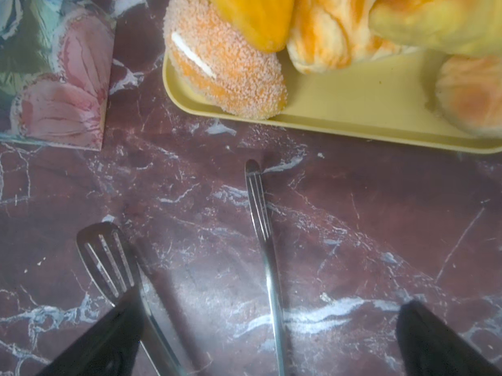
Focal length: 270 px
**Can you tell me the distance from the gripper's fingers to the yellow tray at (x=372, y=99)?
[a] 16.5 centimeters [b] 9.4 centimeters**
[a] 16.5 centimeters

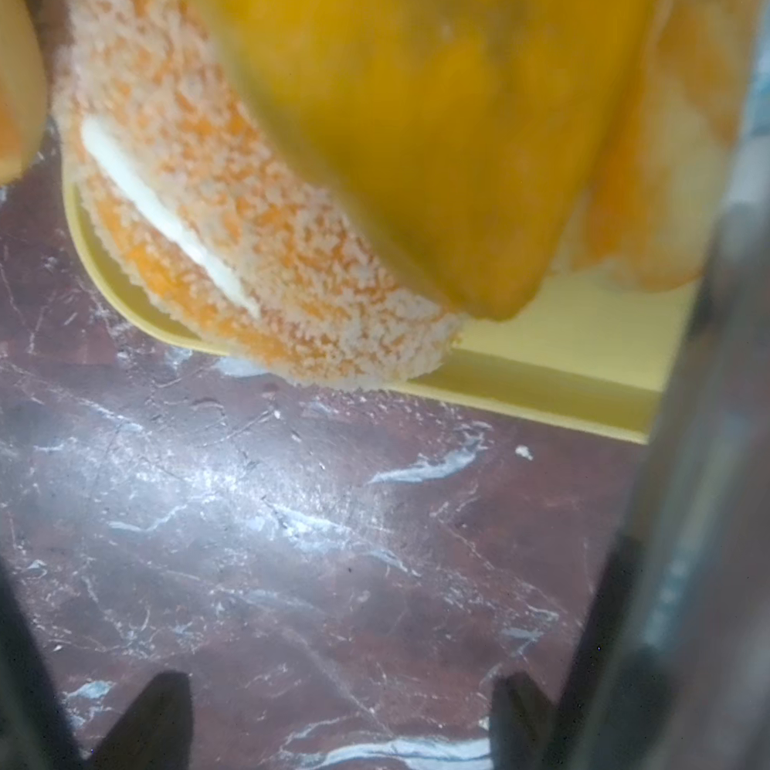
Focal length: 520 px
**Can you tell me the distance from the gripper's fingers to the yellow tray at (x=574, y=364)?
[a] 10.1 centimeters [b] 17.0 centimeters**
[a] 10.1 centimeters

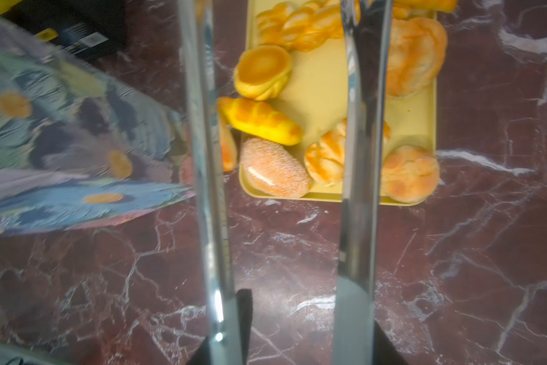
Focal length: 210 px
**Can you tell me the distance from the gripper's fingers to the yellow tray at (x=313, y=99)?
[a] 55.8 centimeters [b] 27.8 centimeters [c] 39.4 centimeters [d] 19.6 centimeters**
[b] 27.8 centimeters

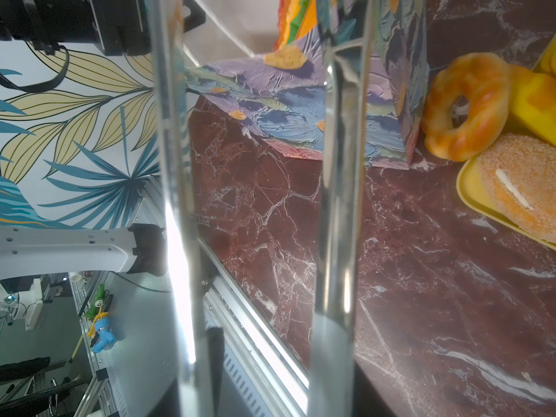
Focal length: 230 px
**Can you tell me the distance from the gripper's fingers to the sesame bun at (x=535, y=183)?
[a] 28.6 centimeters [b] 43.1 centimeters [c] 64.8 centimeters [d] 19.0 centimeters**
[a] 28.6 centimeters

